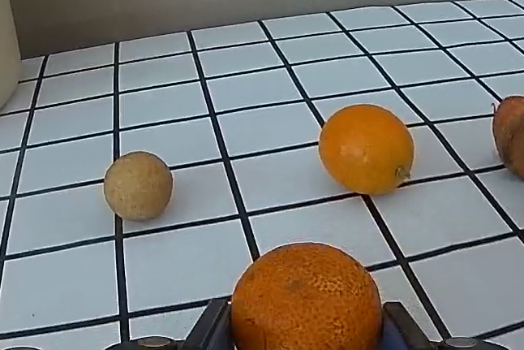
Looking at this photo, what's the depth of the small round tan fruit seen at <138, 183>?
(a) 0.29 m
(b) 0.21 m
(c) 0.41 m
=> b
For the small round tan fruit seen at <138, 183>, is its width over 0.055 m?
(a) Yes
(b) No
=> b
